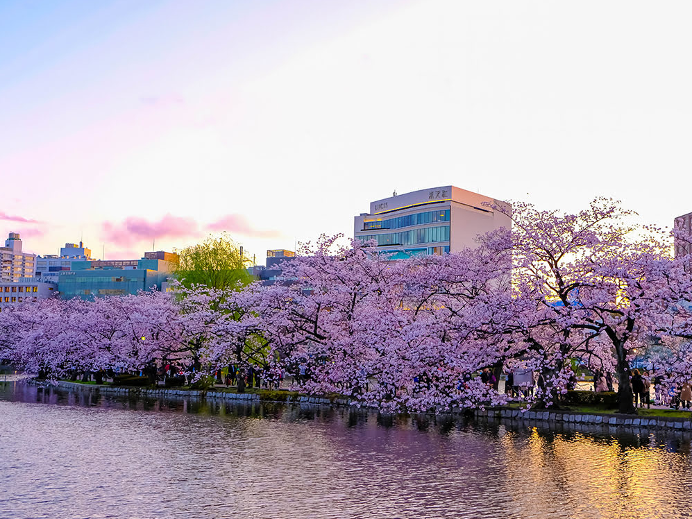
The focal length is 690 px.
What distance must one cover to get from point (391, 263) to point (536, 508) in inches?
1257

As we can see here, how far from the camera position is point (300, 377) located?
51.0m

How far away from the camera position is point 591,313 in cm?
3565

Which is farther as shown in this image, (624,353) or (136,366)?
(136,366)

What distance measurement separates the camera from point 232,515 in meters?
16.5

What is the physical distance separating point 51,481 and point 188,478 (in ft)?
12.8

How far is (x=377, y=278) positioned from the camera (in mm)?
47240

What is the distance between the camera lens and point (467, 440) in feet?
96.2

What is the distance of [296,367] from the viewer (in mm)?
50224

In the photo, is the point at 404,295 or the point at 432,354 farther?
the point at 404,295

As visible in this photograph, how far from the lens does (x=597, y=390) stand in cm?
4622

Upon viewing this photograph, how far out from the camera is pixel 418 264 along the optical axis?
50.8 metres

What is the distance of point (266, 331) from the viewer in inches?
1943

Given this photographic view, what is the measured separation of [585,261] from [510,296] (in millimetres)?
4432

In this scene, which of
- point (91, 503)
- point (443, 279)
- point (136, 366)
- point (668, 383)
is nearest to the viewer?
point (91, 503)

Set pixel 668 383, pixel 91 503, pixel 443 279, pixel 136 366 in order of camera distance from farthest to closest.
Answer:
1. pixel 136 366
2. pixel 443 279
3. pixel 668 383
4. pixel 91 503

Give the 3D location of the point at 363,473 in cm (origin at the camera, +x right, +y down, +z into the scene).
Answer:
(55, 676, 2181)

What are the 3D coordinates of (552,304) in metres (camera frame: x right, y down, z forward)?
(11.22, 2.43, 37.16)

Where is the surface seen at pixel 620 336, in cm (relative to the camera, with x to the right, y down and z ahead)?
(1474, 412, 3663)

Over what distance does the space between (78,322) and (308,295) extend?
1094 inches

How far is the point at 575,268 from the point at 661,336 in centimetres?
544

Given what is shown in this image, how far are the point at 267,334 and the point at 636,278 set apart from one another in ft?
84.2

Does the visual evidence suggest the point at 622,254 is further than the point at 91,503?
Yes
